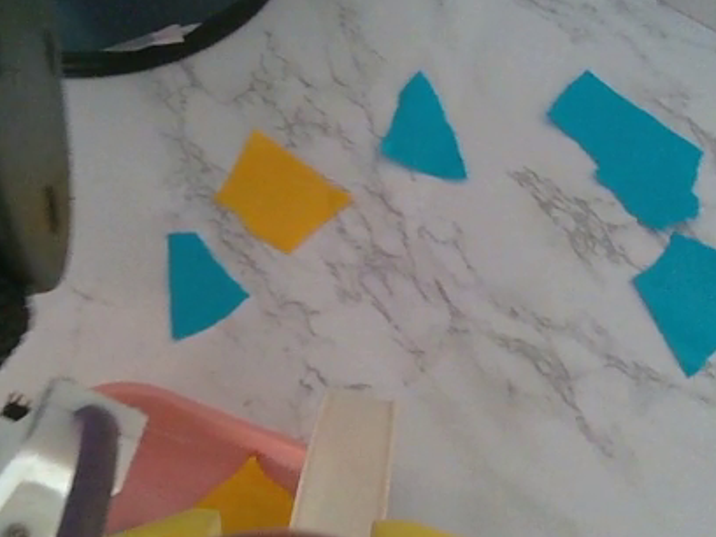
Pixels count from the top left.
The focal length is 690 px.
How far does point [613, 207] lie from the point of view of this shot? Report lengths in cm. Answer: 35.0 cm
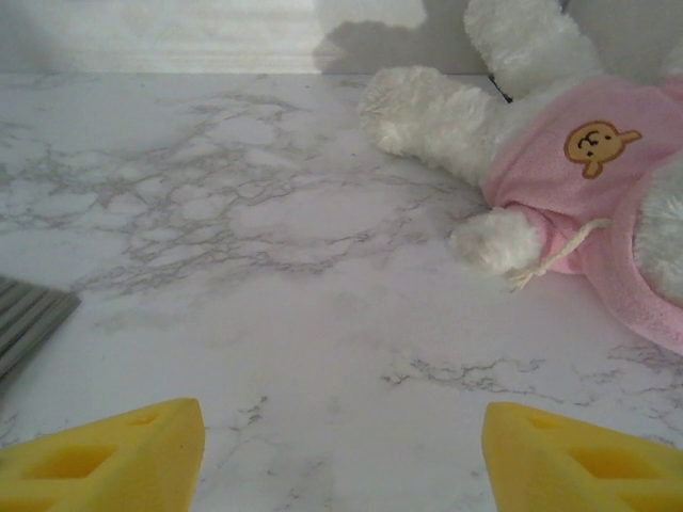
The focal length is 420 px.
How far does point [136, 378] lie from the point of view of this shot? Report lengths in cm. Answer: 21.8 cm
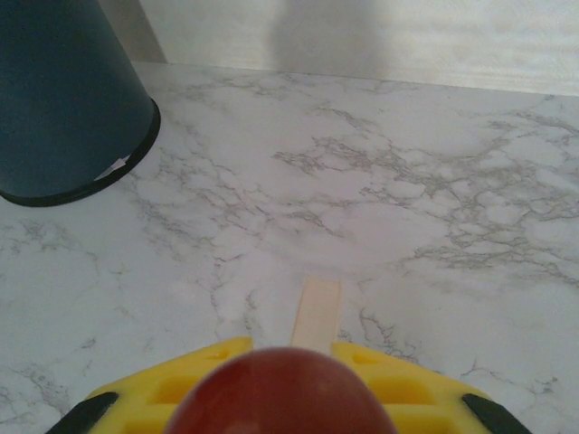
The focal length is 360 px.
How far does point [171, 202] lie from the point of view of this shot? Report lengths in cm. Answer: 40.8 cm
